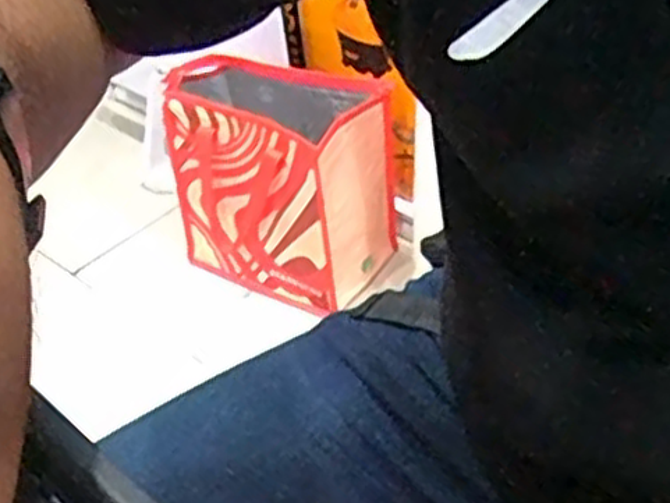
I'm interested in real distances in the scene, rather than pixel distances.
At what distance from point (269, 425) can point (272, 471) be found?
1.06 inches

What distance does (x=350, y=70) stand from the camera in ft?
4.412

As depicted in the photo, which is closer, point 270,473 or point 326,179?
point 270,473

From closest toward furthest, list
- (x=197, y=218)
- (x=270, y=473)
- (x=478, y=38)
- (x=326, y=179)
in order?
(x=478, y=38) → (x=270, y=473) → (x=326, y=179) → (x=197, y=218)

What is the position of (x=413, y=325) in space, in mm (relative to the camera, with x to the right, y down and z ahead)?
(43, 41, 511)

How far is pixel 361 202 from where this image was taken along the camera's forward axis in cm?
132.1

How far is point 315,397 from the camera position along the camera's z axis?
507 mm

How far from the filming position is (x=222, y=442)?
508mm

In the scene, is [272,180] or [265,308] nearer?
[272,180]

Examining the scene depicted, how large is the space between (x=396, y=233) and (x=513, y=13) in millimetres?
1146

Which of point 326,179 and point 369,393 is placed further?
point 326,179

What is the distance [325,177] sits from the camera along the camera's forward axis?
1219 mm

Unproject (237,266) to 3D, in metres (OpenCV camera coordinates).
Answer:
(-0.150, 0.024, 1.411)

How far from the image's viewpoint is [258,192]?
1298 millimetres

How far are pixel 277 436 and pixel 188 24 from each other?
252mm

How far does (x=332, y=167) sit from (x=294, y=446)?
75.9cm

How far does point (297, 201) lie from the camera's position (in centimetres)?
125.5

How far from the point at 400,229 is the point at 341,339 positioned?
902mm

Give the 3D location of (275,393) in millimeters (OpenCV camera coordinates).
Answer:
(-34, 81, 519)

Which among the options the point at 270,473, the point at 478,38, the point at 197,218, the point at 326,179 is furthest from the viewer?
the point at 197,218

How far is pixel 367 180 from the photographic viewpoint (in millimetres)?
1321

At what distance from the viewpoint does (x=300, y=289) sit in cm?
135.5

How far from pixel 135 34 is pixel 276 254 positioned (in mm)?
1042
